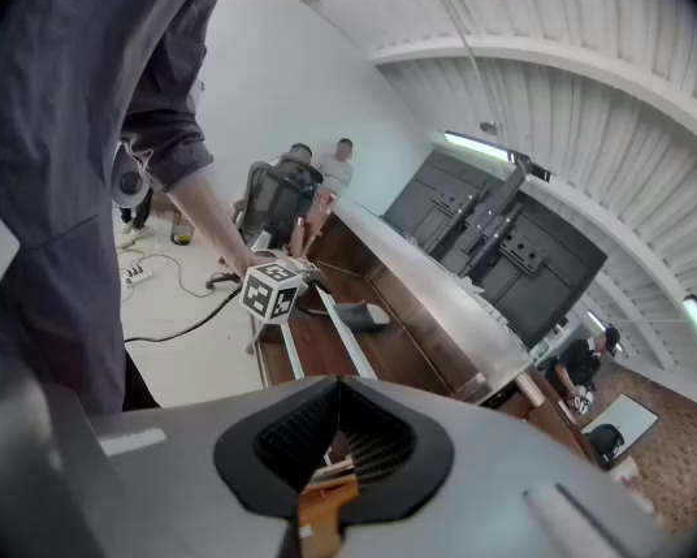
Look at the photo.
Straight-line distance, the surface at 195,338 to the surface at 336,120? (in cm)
I get 296.5 cm.

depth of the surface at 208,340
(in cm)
It's roughly 102.5 cm from the lens.

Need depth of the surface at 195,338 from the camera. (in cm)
97.6 cm or so.

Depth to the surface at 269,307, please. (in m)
It's 0.184 m away.

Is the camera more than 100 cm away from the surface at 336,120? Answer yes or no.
yes

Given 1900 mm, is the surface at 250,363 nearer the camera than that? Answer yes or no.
yes

